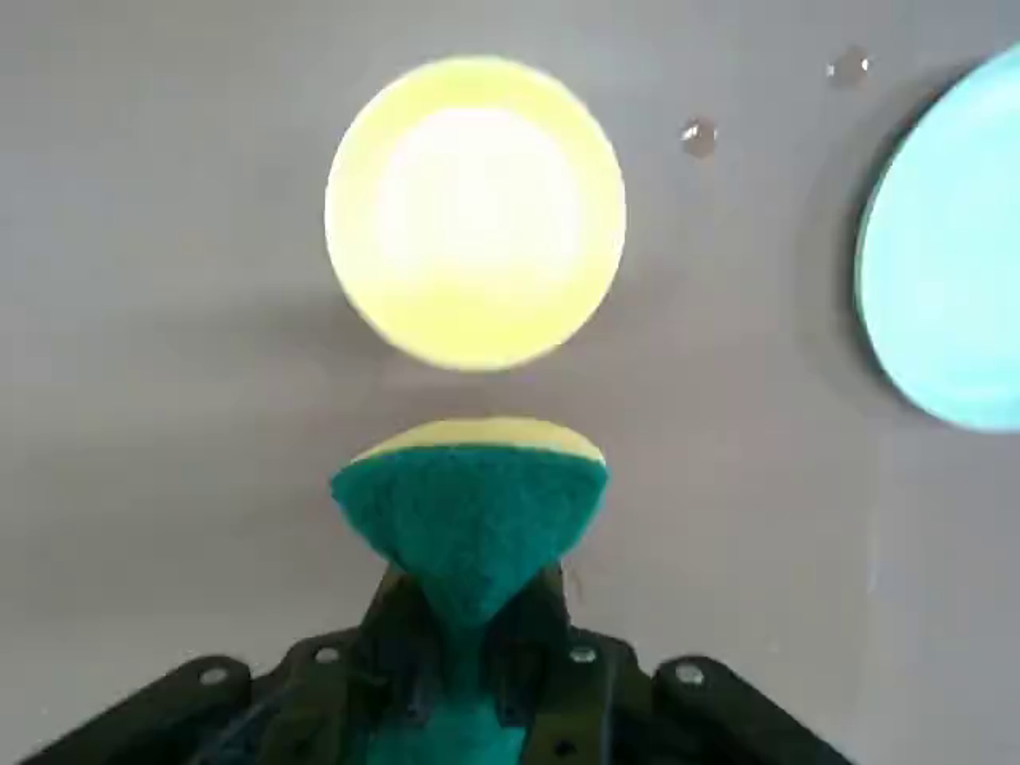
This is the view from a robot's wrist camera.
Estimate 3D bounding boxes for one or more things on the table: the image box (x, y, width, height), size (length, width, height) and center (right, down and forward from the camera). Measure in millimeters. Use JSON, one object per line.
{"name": "yellow plastic cup", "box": [325, 57, 301, 314], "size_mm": [117, 116, 44], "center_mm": [-14, -69, 268]}

